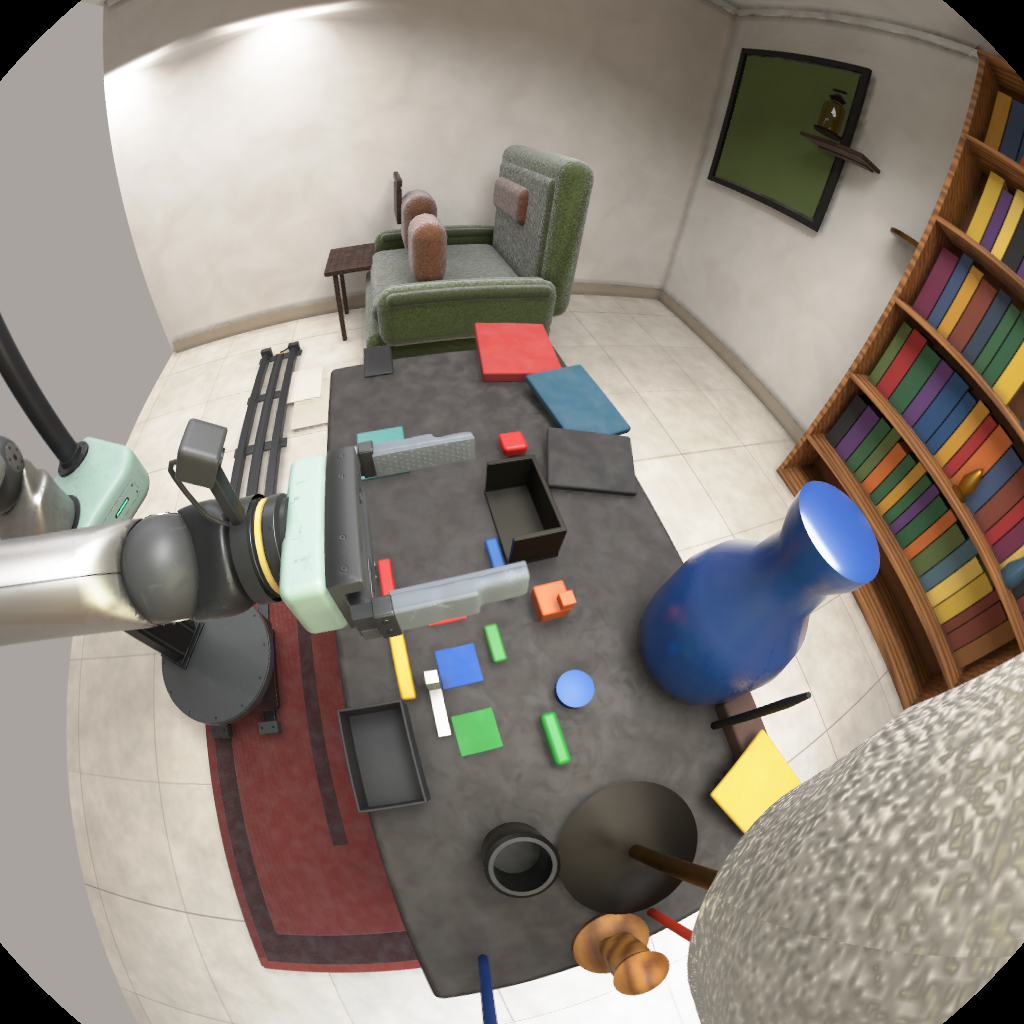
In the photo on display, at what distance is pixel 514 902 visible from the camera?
0.354 meters

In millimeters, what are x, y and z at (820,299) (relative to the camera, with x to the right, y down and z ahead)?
(1852, -1276, 1683)

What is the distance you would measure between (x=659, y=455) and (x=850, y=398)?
1.133m

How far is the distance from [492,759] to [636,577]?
14.94 inches

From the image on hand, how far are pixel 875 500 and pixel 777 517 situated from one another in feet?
1.862

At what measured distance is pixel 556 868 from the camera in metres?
0.322

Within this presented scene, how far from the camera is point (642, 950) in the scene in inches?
9.78

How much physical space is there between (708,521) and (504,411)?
1250 millimetres

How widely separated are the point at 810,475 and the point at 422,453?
2456 millimetres

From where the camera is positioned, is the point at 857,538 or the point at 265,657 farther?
the point at 265,657

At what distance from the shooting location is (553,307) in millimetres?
1675

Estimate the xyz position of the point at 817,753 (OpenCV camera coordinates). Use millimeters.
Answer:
(1217, 962, 1074)

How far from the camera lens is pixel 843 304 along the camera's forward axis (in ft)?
5.059

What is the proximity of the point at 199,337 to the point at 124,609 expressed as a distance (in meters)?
3.183

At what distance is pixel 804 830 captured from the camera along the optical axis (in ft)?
0.321

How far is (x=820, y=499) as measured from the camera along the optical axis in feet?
1.063

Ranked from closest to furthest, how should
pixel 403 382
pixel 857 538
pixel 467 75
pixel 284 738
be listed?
pixel 857 538, pixel 403 382, pixel 284 738, pixel 467 75

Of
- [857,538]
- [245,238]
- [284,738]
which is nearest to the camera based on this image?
[857,538]

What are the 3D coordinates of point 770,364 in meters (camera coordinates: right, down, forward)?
(1.762, -1.005, 2.232)

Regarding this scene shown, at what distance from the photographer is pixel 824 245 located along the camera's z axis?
4.910 ft

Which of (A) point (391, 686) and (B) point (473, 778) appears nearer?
(B) point (473, 778)

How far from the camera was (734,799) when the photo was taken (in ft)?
1.354
